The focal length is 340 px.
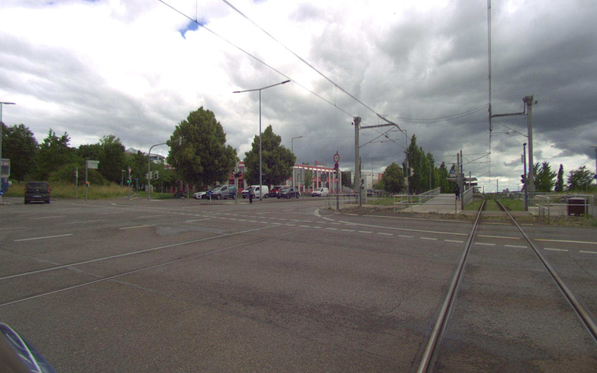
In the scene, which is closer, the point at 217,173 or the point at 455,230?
the point at 455,230

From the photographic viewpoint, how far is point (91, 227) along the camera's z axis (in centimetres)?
1708

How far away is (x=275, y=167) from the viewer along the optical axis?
58.6 meters

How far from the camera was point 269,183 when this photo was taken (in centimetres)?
5823

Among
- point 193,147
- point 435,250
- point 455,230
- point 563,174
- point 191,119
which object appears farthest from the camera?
point 563,174

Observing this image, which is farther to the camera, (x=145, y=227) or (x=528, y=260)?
(x=145, y=227)

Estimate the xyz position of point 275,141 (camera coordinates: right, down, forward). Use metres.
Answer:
(-4.28, -8.12, 62.47)

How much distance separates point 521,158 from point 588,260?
15.2 metres

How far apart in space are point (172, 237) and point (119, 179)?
6013 cm

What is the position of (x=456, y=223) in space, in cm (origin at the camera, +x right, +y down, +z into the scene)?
(772, 177, 1660)

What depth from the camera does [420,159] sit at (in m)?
57.9

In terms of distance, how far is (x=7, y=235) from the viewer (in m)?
14.3

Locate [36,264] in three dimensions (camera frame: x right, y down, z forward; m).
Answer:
(-6.41, 1.86, 8.23)

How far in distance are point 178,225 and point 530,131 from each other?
86.6 ft

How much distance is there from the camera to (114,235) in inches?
539

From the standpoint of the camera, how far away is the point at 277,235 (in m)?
13.3

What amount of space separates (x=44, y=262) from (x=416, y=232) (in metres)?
12.2

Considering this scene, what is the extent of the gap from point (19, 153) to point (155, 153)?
3492 centimetres

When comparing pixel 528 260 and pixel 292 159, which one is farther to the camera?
pixel 292 159

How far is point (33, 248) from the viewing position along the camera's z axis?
10.7 m

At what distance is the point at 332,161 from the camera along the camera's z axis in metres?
23.5

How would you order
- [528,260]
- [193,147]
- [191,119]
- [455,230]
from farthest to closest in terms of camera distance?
[191,119] → [193,147] → [455,230] → [528,260]

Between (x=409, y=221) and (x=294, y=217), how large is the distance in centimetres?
781
